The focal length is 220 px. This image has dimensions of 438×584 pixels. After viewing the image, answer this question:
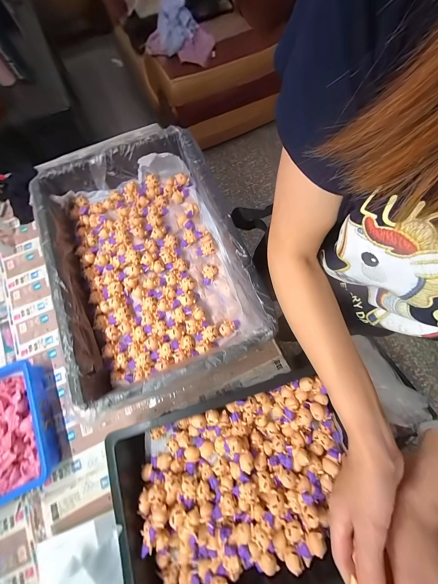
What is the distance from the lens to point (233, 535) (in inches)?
15.21

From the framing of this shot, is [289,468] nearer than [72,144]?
Yes

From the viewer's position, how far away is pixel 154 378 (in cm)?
35.0

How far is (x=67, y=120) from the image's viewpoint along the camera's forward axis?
4.151 ft

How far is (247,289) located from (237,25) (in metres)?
1.648

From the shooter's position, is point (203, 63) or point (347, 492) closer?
point (347, 492)

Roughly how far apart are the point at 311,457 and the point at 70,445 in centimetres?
50.9

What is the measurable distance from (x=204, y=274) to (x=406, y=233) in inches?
15.01

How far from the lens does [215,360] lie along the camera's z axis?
357 millimetres

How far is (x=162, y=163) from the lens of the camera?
1.712ft

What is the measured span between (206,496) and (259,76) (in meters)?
1.902

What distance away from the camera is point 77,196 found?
54.2 centimetres

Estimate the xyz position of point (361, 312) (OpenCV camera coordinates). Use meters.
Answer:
(0.180, 0.026, 0.277)

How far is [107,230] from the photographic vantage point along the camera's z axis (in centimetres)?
51.6

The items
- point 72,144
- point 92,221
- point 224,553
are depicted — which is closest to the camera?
point 224,553

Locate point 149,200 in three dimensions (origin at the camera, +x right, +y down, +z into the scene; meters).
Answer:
(-0.173, -0.226, 0.546)

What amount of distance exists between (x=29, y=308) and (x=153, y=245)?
389 mm

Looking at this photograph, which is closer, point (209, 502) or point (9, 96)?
point (209, 502)

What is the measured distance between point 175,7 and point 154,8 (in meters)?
0.708

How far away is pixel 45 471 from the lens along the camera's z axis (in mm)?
427

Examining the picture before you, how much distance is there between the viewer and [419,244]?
0.440 feet

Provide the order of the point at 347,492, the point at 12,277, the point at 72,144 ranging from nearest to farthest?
1. the point at 347,492
2. the point at 12,277
3. the point at 72,144

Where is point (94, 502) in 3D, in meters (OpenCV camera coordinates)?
(-0.261, 0.439, 0.458)
